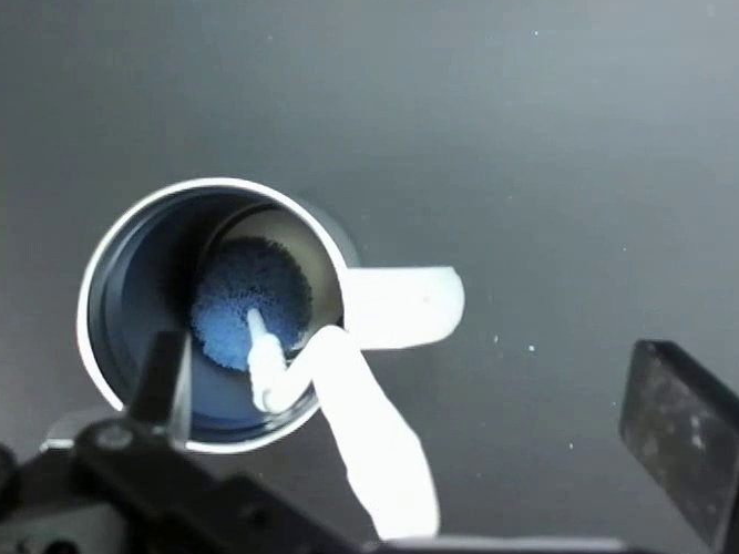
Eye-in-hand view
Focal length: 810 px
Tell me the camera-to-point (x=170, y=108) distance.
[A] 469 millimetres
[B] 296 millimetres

A

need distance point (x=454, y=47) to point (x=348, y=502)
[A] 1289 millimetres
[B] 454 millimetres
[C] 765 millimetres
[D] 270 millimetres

D

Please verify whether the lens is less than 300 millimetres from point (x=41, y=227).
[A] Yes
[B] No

B

